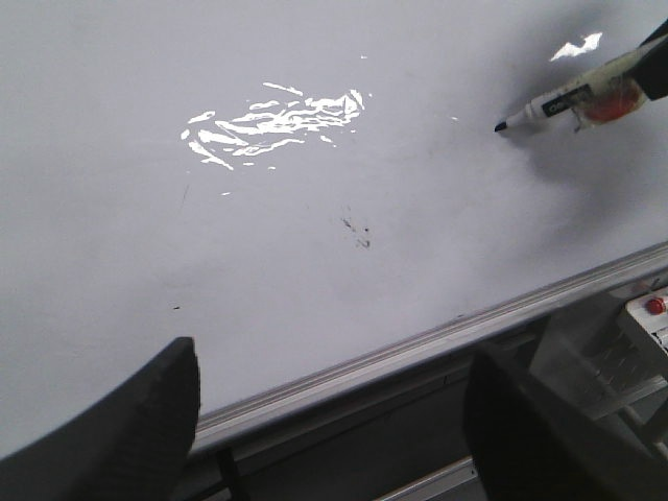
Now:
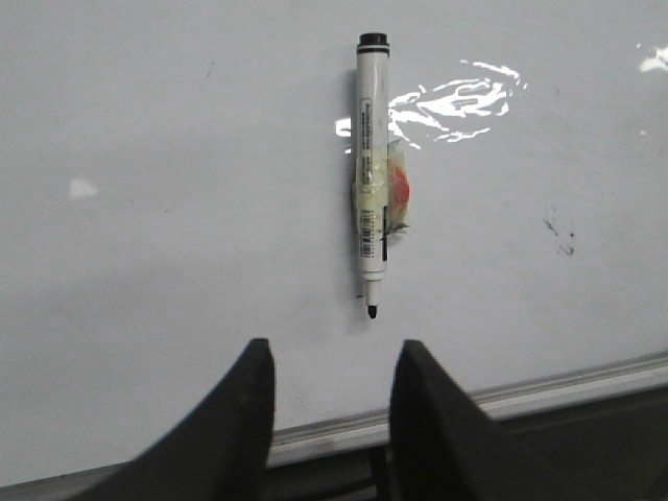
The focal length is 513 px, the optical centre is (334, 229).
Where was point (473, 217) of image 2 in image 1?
[280, 222]
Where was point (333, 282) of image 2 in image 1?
[151, 297]
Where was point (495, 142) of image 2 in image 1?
[291, 153]
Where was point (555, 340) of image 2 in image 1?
[364, 323]
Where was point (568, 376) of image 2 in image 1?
[378, 353]
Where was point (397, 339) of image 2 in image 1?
[221, 343]
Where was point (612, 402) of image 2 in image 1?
[416, 369]
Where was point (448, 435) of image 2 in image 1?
on the gripper
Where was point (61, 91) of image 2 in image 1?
out of view
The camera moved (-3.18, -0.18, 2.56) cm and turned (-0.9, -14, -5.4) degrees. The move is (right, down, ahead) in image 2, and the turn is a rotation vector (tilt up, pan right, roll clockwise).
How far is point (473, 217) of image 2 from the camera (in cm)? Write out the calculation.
In image 1: (280, 222)
Lens distortion: small
Without the rotation = (280, 222) rotated by (0.9, 14, 5.4) degrees = (407, 215)
Parallax in x = 407 - 473 = -66 px
Pixels from centre = 407 - 334 = 73 px
Depth = (focal length * move right - pixels from centre * move ahead) / parallax = (513 * (-3.18) - 73 * 2.56) / (-66) = (-1631.34 - 186.88) / (-66) = -1818.22 / (-66) = 27.5 cm
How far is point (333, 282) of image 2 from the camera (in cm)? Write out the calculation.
In image 1: (151, 297)
Lens distortion: small
Without the rotation = (151, 297) rotated by (0.9, 14, 5.4) degrees = (279, 274)
Parallax in x = 279 - 333 = -54 px
Pixels from centre = 279 - 334 = -55 px
Depth = (focal length * move right - pixels from centre * move ahead) / parallax = (513 * (-3.18) - (-55) * 2.56) / (-54) = (-1631.34 - (-140.8)) / (-54) = -1490.54 / (-54) = 27.6 cm
